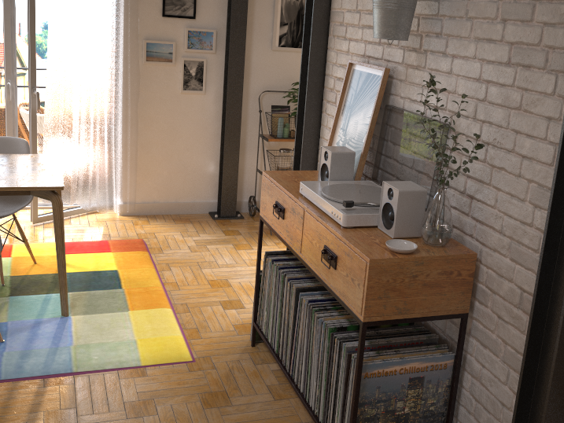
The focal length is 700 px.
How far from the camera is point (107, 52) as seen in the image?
5375 mm

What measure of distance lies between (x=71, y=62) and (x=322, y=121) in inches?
90.1

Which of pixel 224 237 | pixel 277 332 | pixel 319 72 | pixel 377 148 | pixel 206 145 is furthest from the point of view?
pixel 206 145

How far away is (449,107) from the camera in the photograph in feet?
8.78

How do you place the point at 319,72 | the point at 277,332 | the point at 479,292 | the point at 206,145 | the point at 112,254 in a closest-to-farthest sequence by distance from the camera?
the point at 479,292 < the point at 277,332 < the point at 319,72 < the point at 112,254 < the point at 206,145

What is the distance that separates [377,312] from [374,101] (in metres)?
1.13

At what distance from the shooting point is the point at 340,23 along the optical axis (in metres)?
3.65

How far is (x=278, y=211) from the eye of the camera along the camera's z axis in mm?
3189

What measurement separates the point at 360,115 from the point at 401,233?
885mm

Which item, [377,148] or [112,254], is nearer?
[377,148]

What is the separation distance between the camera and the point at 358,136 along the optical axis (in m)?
3.26

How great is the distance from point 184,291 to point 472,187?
2.34 meters

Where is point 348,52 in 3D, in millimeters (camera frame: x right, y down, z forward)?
(343, -826, 3574)

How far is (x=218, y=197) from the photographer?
19.6ft

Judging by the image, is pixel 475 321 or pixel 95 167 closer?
pixel 475 321

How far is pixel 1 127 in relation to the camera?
5.56 metres

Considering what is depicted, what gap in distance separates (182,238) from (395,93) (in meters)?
2.68

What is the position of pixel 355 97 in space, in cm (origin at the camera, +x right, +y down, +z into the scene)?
(36, -56, 335)

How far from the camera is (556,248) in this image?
6.76 feet

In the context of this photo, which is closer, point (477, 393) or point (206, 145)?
point (477, 393)

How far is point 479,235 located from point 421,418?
0.73 m

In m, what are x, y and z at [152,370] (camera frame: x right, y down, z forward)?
(-0.63, 0.77, 3.45)

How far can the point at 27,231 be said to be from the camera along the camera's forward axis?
17.3 feet
